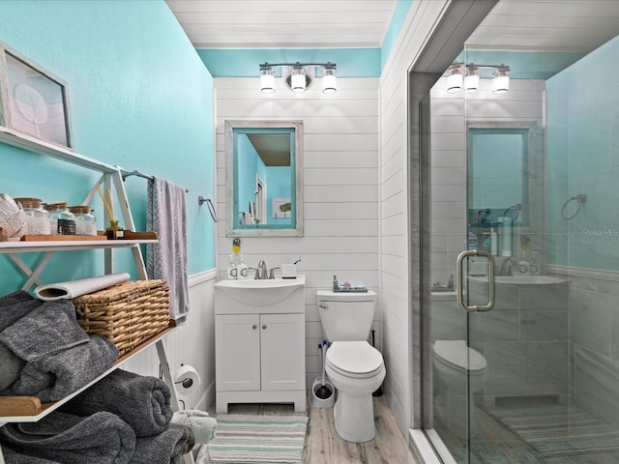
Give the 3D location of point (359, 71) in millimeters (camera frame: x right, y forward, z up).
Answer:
(391, 2967, 1263)

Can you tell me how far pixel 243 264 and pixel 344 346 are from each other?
3.19 feet

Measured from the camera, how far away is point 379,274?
296 cm

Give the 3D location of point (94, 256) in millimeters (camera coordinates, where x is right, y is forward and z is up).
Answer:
(-748, 1315, -86)

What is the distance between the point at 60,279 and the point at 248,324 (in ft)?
4.87

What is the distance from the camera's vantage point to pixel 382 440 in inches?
85.7

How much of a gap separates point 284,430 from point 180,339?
2.79 ft

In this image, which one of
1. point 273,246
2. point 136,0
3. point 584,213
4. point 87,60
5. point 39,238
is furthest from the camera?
point 273,246

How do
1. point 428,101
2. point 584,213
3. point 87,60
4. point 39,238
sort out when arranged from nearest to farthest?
point 39,238 < point 584,213 < point 87,60 < point 428,101

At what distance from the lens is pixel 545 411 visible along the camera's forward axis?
1140 millimetres

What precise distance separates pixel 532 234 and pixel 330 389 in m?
1.95

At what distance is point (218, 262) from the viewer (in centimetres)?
294

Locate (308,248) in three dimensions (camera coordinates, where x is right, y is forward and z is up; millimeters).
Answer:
(-11, 2980, -133)

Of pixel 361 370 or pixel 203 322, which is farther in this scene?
pixel 203 322

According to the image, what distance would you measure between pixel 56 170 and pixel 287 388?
6.42 ft

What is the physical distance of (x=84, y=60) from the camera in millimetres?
1252

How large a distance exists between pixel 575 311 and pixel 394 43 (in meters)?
2.03

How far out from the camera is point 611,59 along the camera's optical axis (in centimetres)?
87

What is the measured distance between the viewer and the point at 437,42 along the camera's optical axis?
5.79 ft

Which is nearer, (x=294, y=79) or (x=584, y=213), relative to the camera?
(x=584, y=213)

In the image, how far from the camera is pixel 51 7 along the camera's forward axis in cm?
110

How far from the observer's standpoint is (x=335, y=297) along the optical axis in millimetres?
2656
